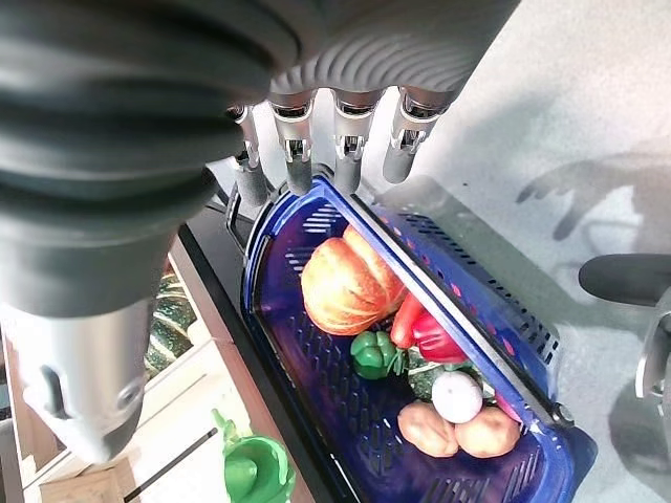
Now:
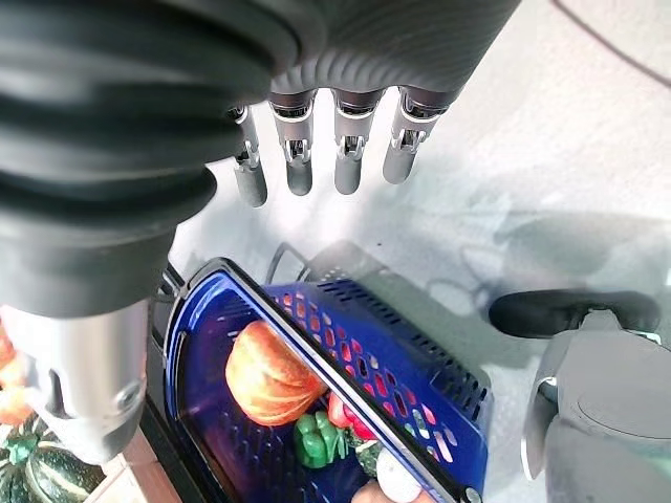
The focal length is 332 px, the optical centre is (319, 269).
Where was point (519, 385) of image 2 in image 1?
[589, 344]
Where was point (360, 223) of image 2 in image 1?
[449, 159]
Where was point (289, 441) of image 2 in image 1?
[347, 352]
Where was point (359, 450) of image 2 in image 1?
[412, 372]
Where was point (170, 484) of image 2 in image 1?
[245, 362]
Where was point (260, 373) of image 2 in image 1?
[338, 283]
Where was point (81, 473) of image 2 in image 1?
[171, 339]
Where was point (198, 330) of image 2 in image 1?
[281, 236]
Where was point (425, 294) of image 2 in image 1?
[506, 243]
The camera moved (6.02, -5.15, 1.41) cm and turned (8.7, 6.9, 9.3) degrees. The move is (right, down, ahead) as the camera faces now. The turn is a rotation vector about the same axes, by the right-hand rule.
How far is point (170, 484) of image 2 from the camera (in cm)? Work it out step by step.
In image 1: (245, 362)
Lens distortion: small
Corrected for the turn = (245, 362) rotated by (-8.7, -6.9, -9.3) degrees = (218, 439)
Parallax in x = 218 - 170 = 48 px
Pixels from centre = 218 - 319 = -101 px
Depth = (focal length * move right - pixels from centre * move ahead) / parallax = (332 * 6.02 - (-101) * 1.41) / 48 = (1998.64 - (-142.41)) / 48 = 2141.05 / 48 = 44.6 cm
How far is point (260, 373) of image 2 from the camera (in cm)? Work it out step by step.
In image 1: (338, 283)
Lens distortion: small
Corrected for the turn = (338, 283) rotated by (-8.7, -6.9, -9.3) degrees = (304, 334)
Parallax in x = 304 - 260 = 44 px
Pixels from centre = 304 - 319 = -15 px
Depth = (focal length * move right - pixels from centre * move ahead) / parallax = (332 * 6.02 - (-15) * 1.41) / 44 = (1998.64 - (-21.15)) / 44 = 2019.79 / 44 = 45.9 cm
